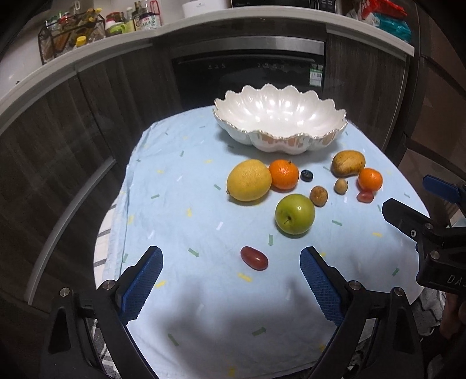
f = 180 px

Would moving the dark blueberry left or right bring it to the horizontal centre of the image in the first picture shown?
left
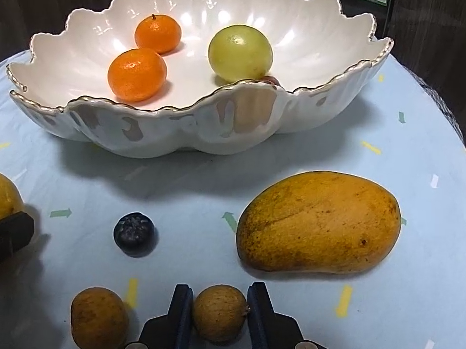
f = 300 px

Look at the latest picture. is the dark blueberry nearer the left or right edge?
left
